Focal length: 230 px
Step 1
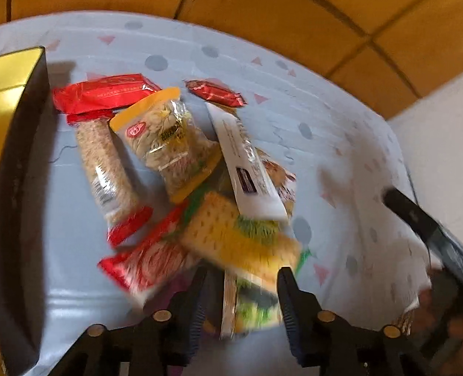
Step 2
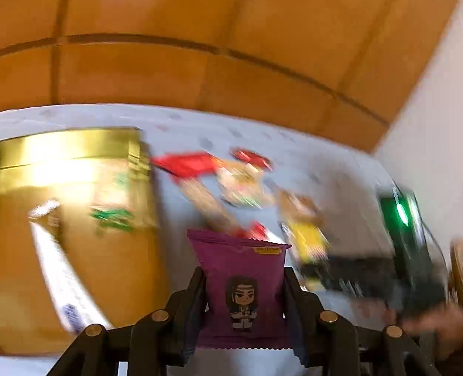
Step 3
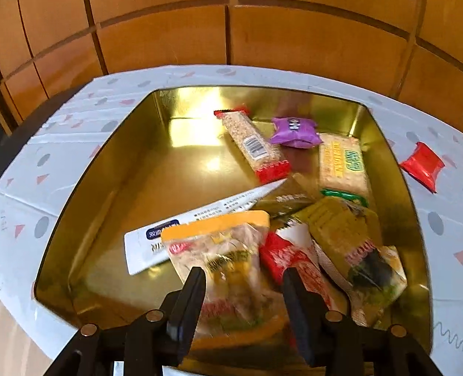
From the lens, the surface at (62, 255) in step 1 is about 13.0 centimetres away.
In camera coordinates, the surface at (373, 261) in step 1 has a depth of 29.8 centimetres.
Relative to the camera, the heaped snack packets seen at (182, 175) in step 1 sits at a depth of 18.6 centimetres.
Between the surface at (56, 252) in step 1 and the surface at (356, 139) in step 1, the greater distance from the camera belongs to the surface at (356, 139) in step 1.
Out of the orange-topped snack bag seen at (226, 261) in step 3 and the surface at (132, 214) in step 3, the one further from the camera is the surface at (132, 214) in step 3.
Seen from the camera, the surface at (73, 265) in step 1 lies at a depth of 13.1 centimetres.
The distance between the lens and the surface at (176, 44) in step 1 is 28.2 centimetres.
